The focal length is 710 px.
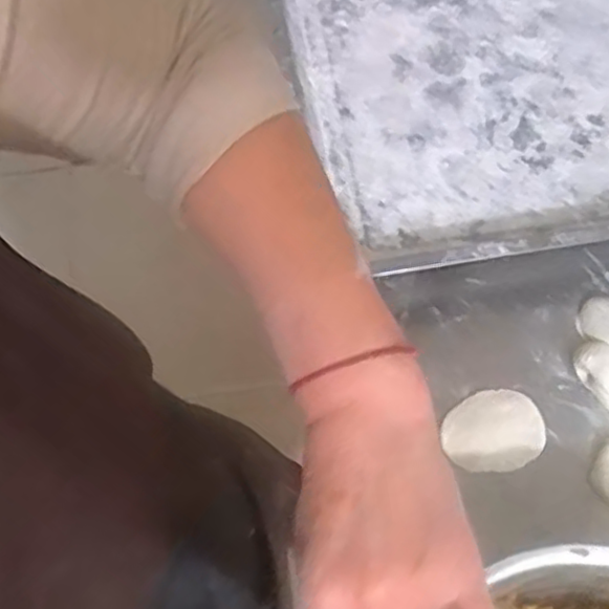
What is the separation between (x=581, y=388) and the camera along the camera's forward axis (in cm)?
51.3

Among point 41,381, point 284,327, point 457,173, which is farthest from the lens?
point 457,173

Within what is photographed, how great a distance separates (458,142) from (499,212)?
8.1cm

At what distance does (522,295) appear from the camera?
0.553 meters

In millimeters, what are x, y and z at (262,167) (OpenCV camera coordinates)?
(-17, -63, 342)

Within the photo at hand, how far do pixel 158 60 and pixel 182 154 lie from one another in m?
0.046

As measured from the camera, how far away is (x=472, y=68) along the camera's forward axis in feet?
2.179

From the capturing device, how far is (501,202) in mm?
593

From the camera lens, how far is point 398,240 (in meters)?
0.592

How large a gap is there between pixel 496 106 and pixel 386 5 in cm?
15.7

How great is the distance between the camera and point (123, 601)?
0.712 ft

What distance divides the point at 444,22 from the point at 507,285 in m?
0.291

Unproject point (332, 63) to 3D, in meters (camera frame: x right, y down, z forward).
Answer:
(0.031, -0.226, 0.688)

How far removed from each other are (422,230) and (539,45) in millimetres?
248

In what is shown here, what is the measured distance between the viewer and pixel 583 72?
2.176 feet

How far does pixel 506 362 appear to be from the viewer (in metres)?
0.529

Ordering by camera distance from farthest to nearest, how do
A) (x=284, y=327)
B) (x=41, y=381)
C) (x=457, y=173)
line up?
(x=457, y=173)
(x=284, y=327)
(x=41, y=381)

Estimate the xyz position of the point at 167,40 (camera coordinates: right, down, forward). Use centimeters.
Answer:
(-5.7, -11.4, 32.9)

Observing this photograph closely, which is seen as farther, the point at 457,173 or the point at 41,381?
the point at 457,173

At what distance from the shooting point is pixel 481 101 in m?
0.654

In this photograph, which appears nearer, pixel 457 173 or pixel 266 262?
pixel 266 262

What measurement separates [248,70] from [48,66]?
0.326ft
